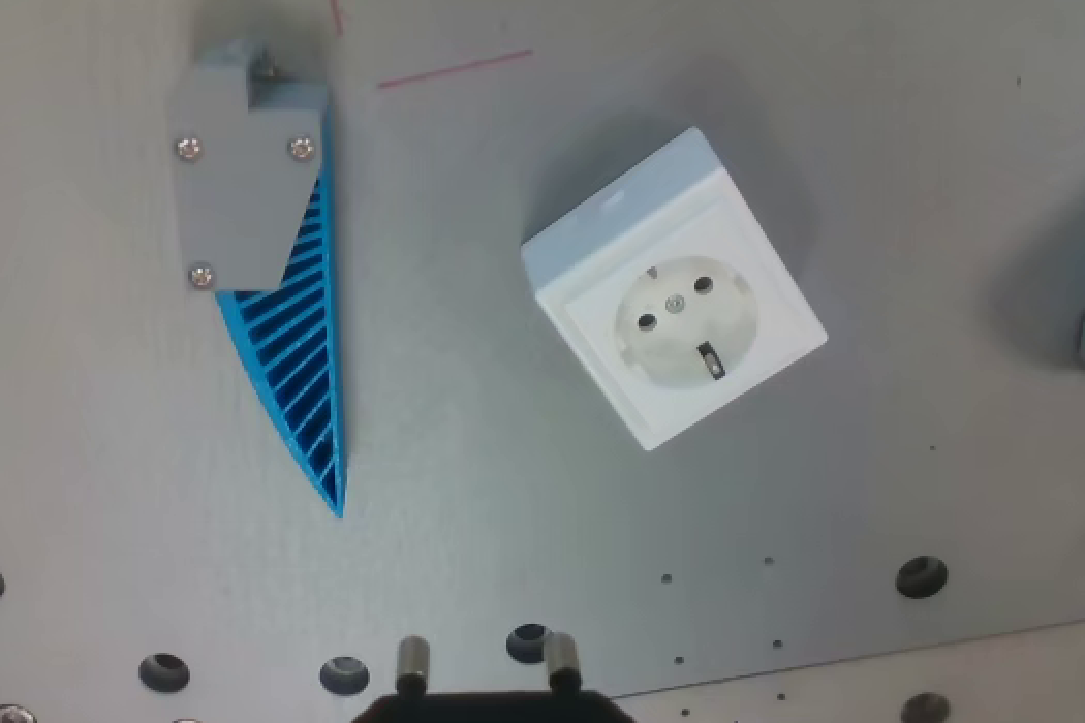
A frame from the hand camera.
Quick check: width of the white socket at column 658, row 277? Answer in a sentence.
The white socket at column 658, row 277 measures 0.060 m across.
